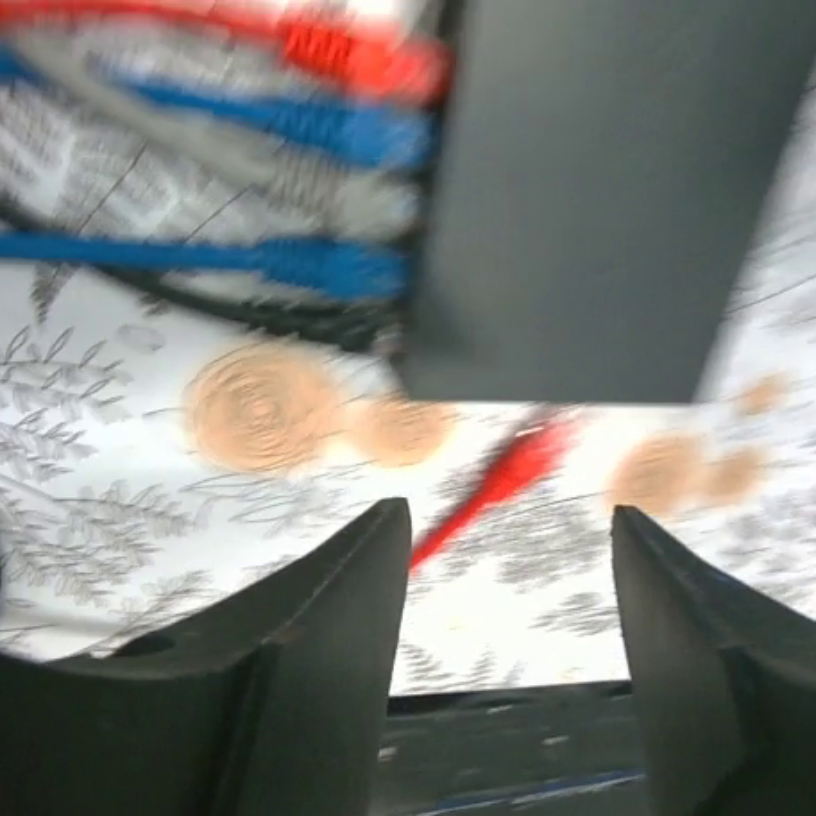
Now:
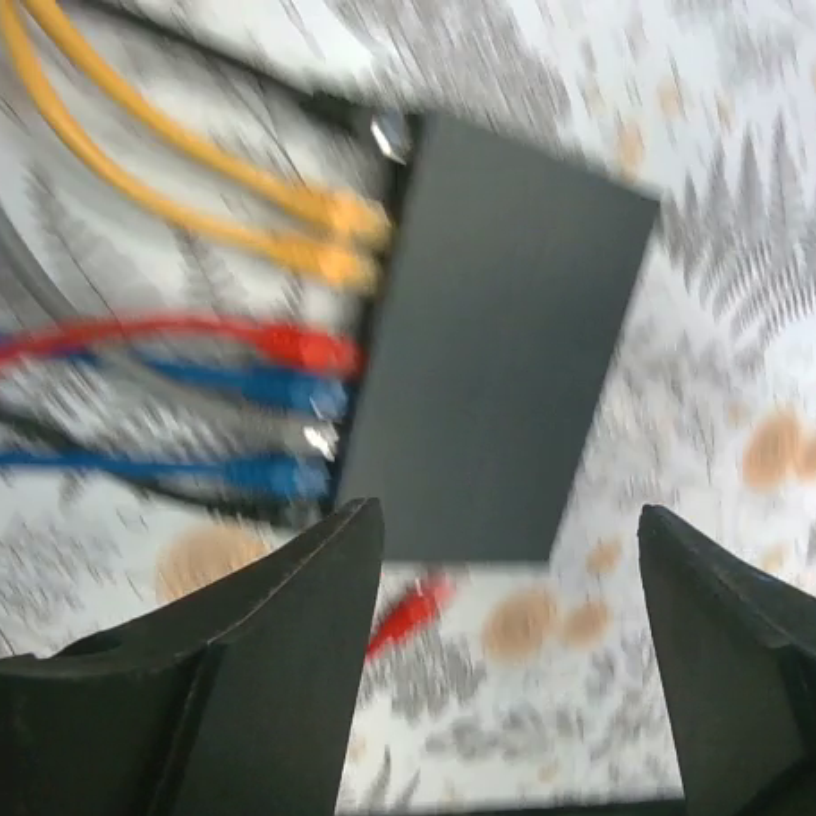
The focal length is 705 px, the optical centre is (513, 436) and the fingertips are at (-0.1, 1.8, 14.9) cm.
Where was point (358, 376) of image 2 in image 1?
[441, 101]
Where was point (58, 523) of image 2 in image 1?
[38, 342]
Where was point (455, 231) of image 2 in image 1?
out of view
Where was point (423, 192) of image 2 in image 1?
out of view
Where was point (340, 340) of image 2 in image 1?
[407, 41]
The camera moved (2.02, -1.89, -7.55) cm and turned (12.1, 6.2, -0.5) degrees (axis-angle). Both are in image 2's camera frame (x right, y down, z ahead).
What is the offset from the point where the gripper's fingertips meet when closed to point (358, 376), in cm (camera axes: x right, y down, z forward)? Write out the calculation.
Same point in image 1: (441, 101)
Lens distortion: small
With the camera's turn undone = (441, 101) rotated by (-12.1, -6.2, 0.5) degrees = (373, 265)
Disparity in y = 265 − 376 = -111 px
Pixels from centre = 265 − 436 = -171 px
Depth = (focal length × move down − pixels from centre × move ahead) / disparity = (705 × (-1.89) − (-171) × (-7.55)) / (-111) = (-1332.45 − 1291.05) / (-111) = -2623.5 / (-111) = 23.6 cm
Right of the camera = (x − centre x) × depth / focal length = (358 − 513) × 23.6 / 705 = -5.2 cm
Down from the camera = (y − centre y) × depth / focal length = (376 − 436) × 23.6 / 705 = -2.0 cm
From the fingertips = (right, down, depth) − fingertips = (-5.2, -2.0, 23.6) − (-0.1, 1.8, 14.9) = (-5.1, -3.8, 8.7) cm
Between the fingers? no
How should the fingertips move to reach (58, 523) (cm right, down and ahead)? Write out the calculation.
Same point in image 1: (38, 342)
Lens distortion: small
With the camera's turn undone = (38, 342) rotated by (-12.1, -6.2, 0.5) degrees = (-78, 485)
Disparity in x = -78 − 58 = -136 px
Pixels from centre = -78 − 513 = -591 px
Depth = (focal length × move right − pixels from centre × move ahead) / disparity = (705 × 2.02 − (-591) × (-7.55)) / (-136) = (1424.1 − 4462.05) / (-136) = -3037.95 / (-136) = 22.3 cm
Right of the camera ≈ -14.6 cm
Down from the camera ≈ 2.8 cm
From the fingertips = (right, down, depth) − fingertips = (-14.6, 2.8, 22.3) − (-0.1, 1.8, 14.9) = (-14.5, 1.0, 7.4) cm
Between the fingers? no
